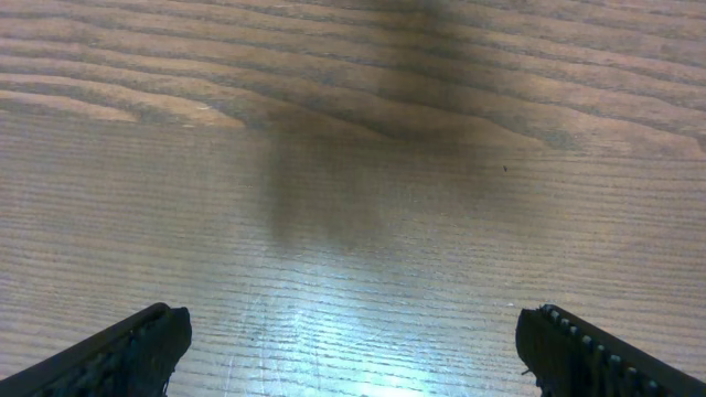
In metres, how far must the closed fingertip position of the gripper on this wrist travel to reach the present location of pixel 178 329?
0.048

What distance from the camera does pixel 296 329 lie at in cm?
19.0

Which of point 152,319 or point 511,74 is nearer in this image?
point 152,319

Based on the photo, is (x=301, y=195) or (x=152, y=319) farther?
(x=301, y=195)

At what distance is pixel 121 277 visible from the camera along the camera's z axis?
0.635 feet

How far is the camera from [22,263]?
19.6cm

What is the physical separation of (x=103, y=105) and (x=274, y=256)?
0.128 meters

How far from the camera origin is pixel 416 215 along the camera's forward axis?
0.190 m

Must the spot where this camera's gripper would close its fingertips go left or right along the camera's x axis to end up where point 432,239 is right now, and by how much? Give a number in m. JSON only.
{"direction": "right", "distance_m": 0.041}

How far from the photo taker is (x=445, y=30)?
0.193 metres

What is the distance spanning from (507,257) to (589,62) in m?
0.114

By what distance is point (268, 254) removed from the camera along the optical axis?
19.2 centimetres

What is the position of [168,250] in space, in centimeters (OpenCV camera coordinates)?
(-10.2, 2.8, 19.3)

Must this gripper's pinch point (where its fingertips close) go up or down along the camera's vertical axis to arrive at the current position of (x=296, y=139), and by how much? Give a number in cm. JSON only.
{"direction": "up", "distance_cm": 6.6}

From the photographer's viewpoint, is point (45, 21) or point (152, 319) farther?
point (45, 21)

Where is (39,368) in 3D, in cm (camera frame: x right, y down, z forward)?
(-5.4, 2.9, 6.0)

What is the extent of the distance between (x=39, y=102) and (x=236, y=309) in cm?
16.1

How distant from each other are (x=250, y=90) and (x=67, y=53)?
108mm

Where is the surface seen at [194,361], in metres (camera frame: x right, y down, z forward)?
(-0.087, 0.087, 0.191)

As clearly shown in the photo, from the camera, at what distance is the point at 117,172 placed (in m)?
0.196

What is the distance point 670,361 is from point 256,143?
24.4 cm

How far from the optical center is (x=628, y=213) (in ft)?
0.612

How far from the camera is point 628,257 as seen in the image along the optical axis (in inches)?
7.31

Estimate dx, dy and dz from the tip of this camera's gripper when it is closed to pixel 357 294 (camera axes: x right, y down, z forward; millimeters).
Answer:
(2, 17, 94)

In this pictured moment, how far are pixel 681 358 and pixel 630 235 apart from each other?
6.8cm
